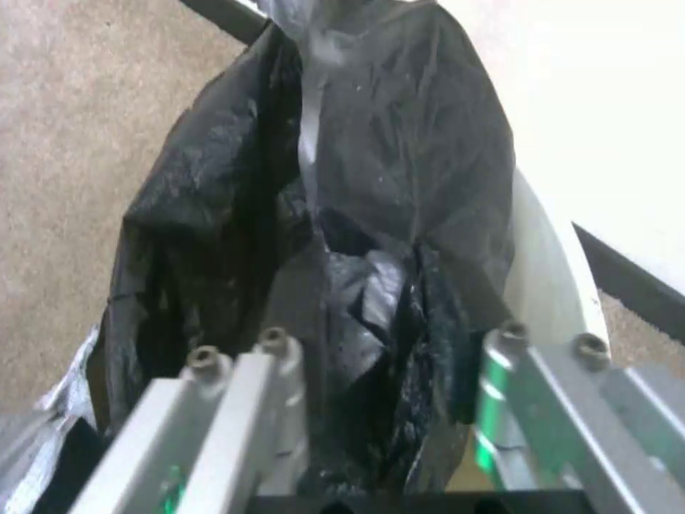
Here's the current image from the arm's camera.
### What's the range from the camera to the spot at x=81, y=233 (mm)? Reply in plain English.
The z-distance from the camera to the spot at x=81, y=233 is 474 mm.

### What's the z-distance of the spot at x=621, y=314 from the camera (mm)? Reply in plain English.
Measured from the camera, the spot at x=621, y=314 is 519 mm away.

### Which of the two, the spot at x=70, y=131 or the spot at x=569, y=268, is further from the camera? Reply in plain English.
Of the spot at x=70, y=131 and the spot at x=569, y=268, the more remote from the camera is the spot at x=70, y=131.

### Report the depth value at the spot at x=3, y=178. Use mm. Reply in plain English.
The scene depth at the spot at x=3, y=178 is 486 mm.

### What's the camera's distance to the spot at x=616, y=287 (mm)? Reply in plain English.
From the viewpoint of this photo, the spot at x=616, y=287 is 515 mm away.

### Camera-to-spot at x=615, y=293 range (mm)? Reply in plain English.
Measured from the camera, the spot at x=615, y=293 is 520 mm away.

